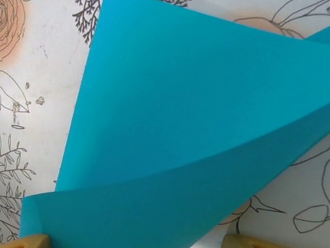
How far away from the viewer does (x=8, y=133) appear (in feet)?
0.415

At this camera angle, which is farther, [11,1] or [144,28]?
[11,1]

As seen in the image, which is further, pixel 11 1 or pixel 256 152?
pixel 11 1

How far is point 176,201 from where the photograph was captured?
86mm

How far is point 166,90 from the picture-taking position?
0.301 ft

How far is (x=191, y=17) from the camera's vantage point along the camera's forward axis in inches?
3.48

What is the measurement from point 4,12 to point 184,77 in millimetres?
85

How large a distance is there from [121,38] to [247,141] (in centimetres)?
5.0

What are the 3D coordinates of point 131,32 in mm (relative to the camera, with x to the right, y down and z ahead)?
(-11, -28, 95)

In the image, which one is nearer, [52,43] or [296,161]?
[296,161]

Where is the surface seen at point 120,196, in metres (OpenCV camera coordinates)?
(-0.013, 0.022, 0.089)

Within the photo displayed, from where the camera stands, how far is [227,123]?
86 millimetres

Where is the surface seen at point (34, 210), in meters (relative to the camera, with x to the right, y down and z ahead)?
(-0.043, 0.029, 0.095)

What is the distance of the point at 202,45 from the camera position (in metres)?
0.087

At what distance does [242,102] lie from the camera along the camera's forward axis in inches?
3.32

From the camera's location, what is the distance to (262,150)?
0.270ft

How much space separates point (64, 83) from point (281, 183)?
0.081 metres

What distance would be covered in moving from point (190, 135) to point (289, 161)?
1.07 inches

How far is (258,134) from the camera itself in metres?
0.083
